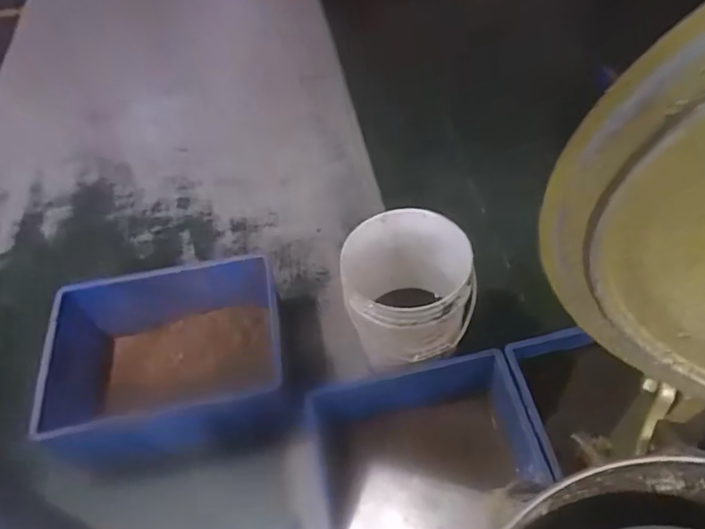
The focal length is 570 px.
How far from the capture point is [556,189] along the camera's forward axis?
325 mm

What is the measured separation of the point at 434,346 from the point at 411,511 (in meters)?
0.793

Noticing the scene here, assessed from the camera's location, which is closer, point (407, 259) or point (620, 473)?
point (620, 473)

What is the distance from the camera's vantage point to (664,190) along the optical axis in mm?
308

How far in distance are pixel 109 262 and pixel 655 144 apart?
1778 millimetres

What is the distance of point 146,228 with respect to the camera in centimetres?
183.0

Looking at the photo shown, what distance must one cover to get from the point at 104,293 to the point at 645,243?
141.1 centimetres

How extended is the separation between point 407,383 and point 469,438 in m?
0.202

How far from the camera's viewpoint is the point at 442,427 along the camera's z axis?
1426mm

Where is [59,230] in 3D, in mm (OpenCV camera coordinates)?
(-907, -102, 1892)

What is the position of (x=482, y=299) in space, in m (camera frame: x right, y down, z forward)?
(0.417, 0.114, 1.792)

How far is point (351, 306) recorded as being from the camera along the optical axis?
1263 millimetres

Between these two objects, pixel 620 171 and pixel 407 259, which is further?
pixel 407 259

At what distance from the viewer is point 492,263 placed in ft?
5.735

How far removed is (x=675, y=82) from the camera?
23.8cm

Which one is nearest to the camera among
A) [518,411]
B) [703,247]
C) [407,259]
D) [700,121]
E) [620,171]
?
[700,121]

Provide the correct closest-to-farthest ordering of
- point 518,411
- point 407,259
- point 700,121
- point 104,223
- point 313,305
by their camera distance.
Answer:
point 700,121 < point 518,411 < point 407,259 < point 313,305 < point 104,223

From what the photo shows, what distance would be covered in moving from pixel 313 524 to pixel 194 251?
911mm

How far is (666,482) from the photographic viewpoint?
1.844 ft

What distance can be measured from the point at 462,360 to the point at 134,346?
3.051 ft

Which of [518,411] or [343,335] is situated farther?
[343,335]

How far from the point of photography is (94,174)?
209.8 cm

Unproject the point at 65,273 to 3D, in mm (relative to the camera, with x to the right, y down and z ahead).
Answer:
(-867, 32, 1842)
